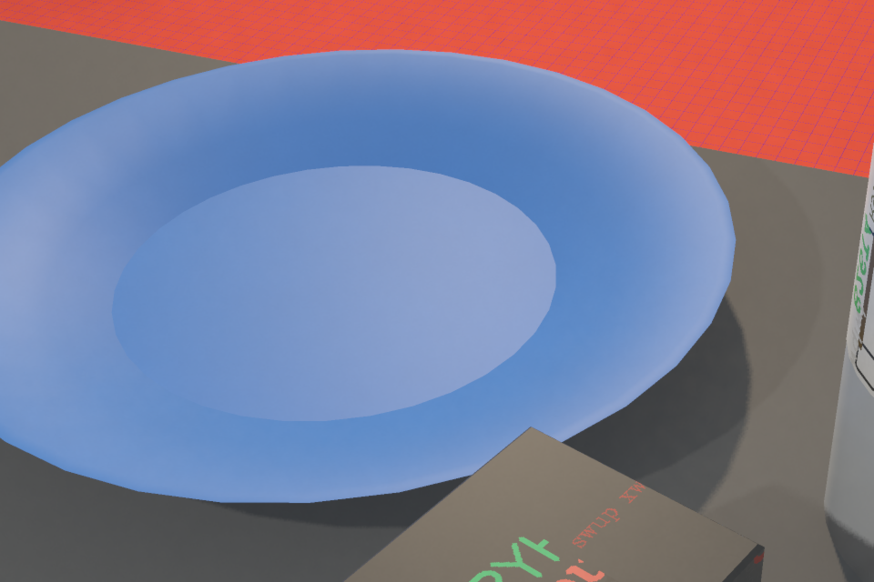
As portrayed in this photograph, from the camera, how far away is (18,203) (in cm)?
35.6

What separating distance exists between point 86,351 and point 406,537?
0.409 feet

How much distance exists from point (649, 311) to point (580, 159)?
71 mm

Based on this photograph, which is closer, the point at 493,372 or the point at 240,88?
the point at 493,372

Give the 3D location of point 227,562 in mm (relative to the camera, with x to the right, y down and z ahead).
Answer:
(-40, 52, 273)

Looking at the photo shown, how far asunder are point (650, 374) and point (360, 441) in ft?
0.193

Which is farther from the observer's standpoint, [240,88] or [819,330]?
[240,88]

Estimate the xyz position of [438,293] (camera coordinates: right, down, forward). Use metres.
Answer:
(0.000, 0.001, 0.335)

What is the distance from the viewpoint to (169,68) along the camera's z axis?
450mm

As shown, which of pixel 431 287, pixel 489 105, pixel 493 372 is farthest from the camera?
pixel 489 105

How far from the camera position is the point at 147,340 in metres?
0.326

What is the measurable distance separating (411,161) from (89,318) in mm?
100

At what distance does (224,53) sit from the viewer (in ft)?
7.826

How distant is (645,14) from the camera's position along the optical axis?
7.950 feet

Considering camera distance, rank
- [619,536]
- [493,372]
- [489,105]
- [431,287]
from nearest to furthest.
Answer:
[619,536]
[493,372]
[431,287]
[489,105]

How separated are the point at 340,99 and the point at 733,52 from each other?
1.983 meters

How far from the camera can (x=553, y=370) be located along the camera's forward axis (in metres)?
0.298

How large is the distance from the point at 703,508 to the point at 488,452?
1.77 inches

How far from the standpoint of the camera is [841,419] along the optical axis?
257 mm

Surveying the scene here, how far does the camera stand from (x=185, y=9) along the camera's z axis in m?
2.541

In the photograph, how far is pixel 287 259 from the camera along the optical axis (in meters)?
0.350

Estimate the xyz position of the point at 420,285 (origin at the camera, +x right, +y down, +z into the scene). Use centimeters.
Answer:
(-0.4, -0.1, 33.8)

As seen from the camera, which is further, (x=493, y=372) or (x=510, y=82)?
(x=510, y=82)
